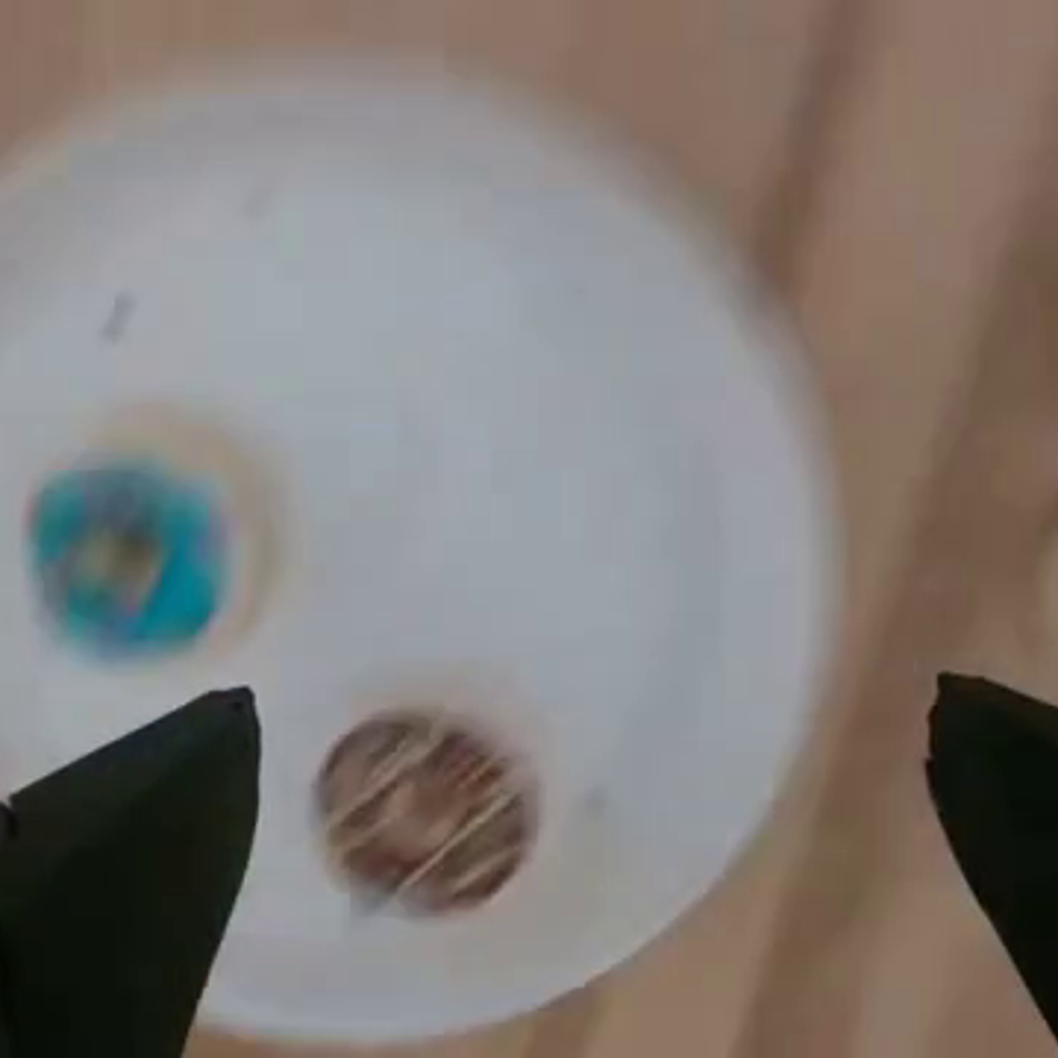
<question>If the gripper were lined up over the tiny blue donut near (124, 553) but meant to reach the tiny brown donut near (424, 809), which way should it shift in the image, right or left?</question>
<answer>Right.</answer>
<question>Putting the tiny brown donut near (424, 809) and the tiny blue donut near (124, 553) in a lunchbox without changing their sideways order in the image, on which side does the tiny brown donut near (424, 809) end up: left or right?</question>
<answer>Right.</answer>
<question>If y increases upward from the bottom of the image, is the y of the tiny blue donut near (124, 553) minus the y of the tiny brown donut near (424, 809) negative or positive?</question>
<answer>Positive.</answer>
